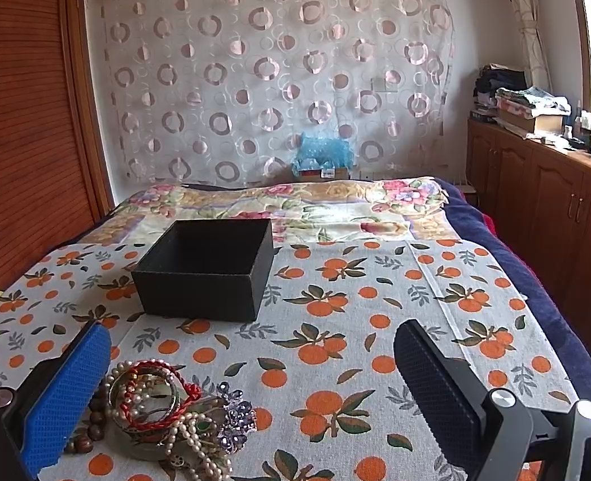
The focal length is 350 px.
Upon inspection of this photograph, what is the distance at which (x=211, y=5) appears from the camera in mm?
1743

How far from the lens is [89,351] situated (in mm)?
86

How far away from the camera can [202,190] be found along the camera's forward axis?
1543 mm

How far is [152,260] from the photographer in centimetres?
36.8

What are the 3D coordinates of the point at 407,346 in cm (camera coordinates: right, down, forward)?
(3.5, 3.3, 10.1)

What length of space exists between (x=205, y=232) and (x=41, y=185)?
3.196 feet

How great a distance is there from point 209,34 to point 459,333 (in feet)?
7.046

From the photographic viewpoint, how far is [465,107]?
1.959m

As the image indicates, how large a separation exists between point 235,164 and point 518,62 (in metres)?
2.095

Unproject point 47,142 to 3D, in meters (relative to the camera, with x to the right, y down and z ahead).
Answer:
(-0.898, -0.358, 1.000)

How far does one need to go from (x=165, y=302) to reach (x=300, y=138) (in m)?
1.940

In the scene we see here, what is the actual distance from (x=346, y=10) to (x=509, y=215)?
1.491 metres

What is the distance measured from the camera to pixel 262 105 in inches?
80.17

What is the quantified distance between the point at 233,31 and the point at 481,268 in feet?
6.639

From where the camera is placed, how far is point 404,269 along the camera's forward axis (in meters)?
0.408

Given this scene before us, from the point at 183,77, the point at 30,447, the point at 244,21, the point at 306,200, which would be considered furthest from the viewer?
the point at 183,77

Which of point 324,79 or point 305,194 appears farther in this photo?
point 324,79

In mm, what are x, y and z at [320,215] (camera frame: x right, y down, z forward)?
(92, -90, 1276)

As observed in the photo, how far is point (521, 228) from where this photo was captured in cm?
150.1

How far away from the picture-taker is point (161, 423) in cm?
20.9

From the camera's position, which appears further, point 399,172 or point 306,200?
point 399,172

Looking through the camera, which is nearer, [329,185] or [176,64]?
[329,185]

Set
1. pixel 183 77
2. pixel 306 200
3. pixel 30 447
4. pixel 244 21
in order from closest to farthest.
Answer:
pixel 30 447, pixel 306 200, pixel 244 21, pixel 183 77
